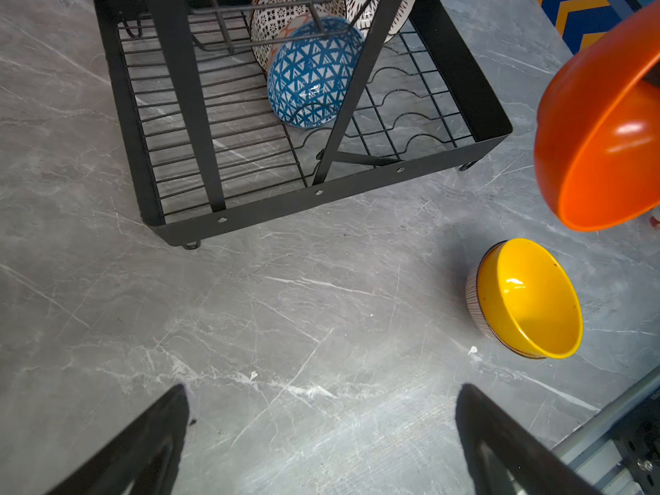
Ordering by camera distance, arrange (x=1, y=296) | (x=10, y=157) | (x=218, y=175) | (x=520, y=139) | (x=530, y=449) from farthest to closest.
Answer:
(x=520, y=139) → (x=10, y=157) → (x=1, y=296) → (x=218, y=175) → (x=530, y=449)

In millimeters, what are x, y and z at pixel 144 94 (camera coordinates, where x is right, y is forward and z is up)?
(-219, 322, 170)

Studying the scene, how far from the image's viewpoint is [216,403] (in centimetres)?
25.7

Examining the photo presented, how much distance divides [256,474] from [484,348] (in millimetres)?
268

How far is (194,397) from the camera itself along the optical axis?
0.836 ft

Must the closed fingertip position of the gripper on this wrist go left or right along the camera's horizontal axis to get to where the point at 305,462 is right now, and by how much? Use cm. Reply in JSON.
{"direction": "left", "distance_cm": 2.1}

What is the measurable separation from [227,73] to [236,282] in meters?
0.257

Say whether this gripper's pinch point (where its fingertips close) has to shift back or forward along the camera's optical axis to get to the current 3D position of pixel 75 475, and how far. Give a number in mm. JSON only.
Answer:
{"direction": "back", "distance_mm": 36}

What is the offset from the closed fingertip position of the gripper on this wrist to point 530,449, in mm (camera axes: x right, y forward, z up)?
(51, -26, 2)

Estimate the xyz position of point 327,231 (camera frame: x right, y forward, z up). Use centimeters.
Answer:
(-0.4, 32.7, 1.8)

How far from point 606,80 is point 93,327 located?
0.383 meters

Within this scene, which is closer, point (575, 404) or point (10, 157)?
point (10, 157)

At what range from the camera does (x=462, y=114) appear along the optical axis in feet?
1.299

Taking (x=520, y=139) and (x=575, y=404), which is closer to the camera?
(x=575, y=404)

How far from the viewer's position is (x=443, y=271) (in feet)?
1.129

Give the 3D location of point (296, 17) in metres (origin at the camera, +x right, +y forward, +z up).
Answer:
(-0.033, 0.266, 0.210)

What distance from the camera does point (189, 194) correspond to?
303mm

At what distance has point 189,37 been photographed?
104 mm

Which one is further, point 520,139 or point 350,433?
point 520,139

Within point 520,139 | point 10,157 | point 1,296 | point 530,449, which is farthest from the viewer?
point 520,139

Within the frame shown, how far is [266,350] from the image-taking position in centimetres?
27.8

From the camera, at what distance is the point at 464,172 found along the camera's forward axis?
15.47 inches

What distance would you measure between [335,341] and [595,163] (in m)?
0.247

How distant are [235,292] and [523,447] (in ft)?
0.856

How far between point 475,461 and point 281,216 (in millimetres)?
252

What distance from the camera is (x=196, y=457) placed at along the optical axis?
0.799 feet

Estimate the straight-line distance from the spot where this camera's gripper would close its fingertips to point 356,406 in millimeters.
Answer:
212
